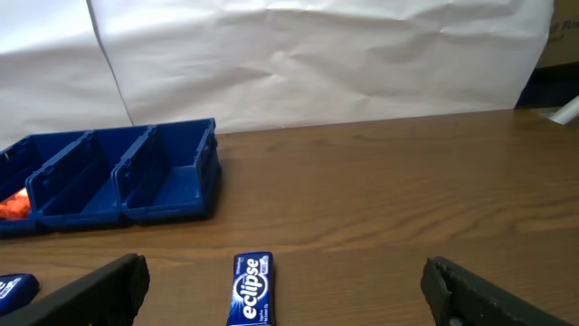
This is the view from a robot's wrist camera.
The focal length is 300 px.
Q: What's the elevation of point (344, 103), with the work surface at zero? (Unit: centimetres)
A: Its height is 4.8 cm.
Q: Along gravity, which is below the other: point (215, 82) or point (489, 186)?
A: It's point (489, 186).
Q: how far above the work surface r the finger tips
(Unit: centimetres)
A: The tips are 17.1 cm up.
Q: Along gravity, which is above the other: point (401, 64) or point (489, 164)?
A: It's point (401, 64).
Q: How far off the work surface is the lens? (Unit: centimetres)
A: It's 24.8 cm up.
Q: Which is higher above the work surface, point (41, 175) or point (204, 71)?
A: It's point (204, 71).
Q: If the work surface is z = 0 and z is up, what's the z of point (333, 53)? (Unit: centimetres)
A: It's 14.4 cm up.
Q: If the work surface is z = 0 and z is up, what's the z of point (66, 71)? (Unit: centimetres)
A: It's 15.1 cm up.
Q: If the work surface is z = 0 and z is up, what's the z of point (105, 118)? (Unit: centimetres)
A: It's 5.6 cm up.
